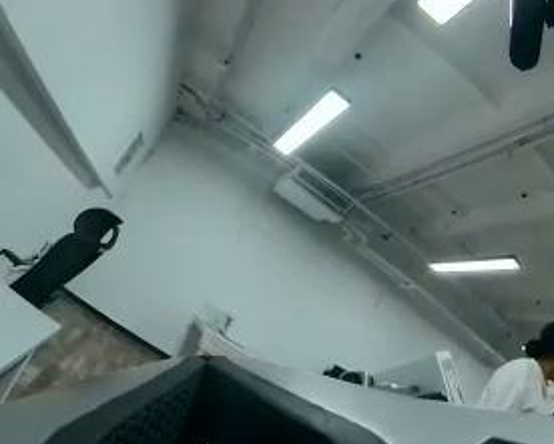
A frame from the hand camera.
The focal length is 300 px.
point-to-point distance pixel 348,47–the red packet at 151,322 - not in view
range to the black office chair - 0.89 meters
